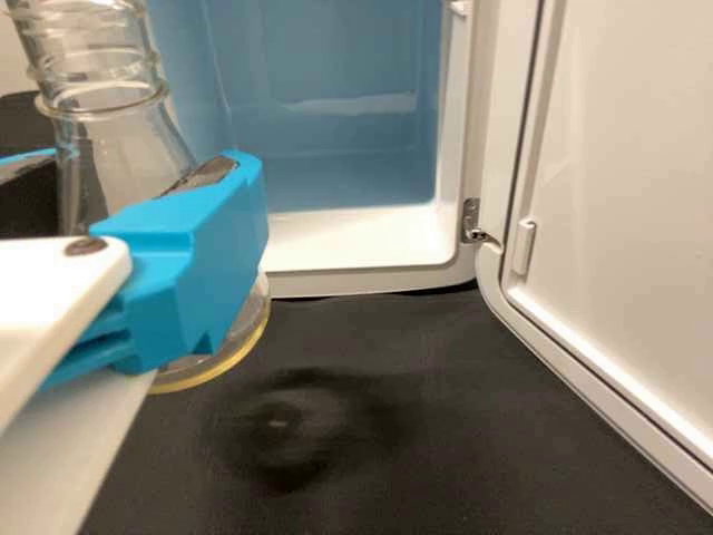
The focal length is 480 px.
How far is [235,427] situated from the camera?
279 millimetres

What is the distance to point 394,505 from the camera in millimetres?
235

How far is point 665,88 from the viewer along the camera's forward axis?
0.612 feet

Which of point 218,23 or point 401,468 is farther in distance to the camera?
point 218,23

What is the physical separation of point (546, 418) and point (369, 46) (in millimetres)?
355

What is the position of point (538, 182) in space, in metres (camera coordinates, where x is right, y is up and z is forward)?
(0.100, 0.046, 0.262)

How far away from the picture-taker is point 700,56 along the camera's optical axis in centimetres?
17.1

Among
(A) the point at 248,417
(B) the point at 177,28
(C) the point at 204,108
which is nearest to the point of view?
(A) the point at 248,417

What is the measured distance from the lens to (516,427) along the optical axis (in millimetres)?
263

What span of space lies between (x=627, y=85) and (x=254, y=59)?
0.355 metres

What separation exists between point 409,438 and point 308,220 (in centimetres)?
20.6

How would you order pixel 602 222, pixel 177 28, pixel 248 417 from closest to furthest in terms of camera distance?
pixel 602 222 → pixel 248 417 → pixel 177 28

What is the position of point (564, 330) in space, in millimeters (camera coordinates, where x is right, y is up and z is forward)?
(118, -35, 271)

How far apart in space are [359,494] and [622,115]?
210 millimetres

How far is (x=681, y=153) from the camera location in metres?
0.188

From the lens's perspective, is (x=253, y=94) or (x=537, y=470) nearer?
(x=537, y=470)

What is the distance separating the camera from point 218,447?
26.9 centimetres

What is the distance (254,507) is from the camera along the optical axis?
0.240 m

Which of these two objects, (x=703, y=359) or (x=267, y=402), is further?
(x=267, y=402)

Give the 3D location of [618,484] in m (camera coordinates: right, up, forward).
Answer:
(0.127, -0.103, 0.234)

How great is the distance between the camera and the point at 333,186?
45.1cm

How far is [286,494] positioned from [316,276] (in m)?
0.155

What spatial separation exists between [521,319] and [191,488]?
0.684 ft
